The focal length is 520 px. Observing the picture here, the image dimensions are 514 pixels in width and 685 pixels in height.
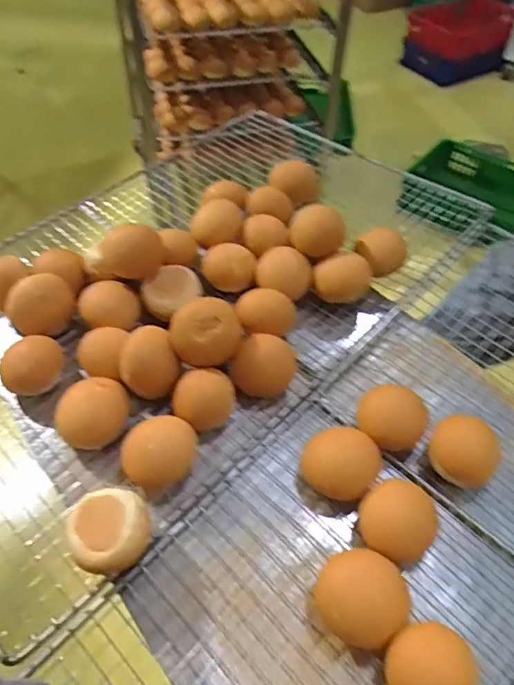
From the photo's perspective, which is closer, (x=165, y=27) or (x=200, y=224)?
(x=200, y=224)

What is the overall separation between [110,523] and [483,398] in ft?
1.53

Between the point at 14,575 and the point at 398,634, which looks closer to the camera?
the point at 398,634

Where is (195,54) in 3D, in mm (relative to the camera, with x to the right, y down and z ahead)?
(-158, -746, 1354)

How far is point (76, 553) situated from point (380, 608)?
281 mm

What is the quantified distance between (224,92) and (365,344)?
1.02 m

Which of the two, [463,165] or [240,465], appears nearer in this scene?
[240,465]

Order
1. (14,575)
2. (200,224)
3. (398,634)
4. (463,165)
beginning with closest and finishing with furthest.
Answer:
(398,634) → (14,575) → (200,224) → (463,165)

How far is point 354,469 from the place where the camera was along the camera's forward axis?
1.819 feet

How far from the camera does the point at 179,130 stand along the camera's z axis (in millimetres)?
1478

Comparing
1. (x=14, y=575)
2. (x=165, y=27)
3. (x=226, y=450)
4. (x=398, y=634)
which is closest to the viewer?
(x=398, y=634)

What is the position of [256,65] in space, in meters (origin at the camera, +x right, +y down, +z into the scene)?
(-0.001, -0.797, 1.504)

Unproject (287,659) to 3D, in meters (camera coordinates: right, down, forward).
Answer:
(0.027, 0.288, 0.475)

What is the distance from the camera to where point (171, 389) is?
0.62 metres

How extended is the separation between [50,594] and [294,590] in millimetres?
233

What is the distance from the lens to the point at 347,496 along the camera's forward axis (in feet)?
1.82

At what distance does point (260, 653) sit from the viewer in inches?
18.81

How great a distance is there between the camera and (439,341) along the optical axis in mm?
700

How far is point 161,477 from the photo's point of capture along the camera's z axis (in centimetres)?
57.7

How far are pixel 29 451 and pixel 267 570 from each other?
0.30 meters

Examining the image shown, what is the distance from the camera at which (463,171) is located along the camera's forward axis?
213.9cm

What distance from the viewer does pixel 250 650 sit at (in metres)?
0.48

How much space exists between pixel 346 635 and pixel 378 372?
0.32 metres
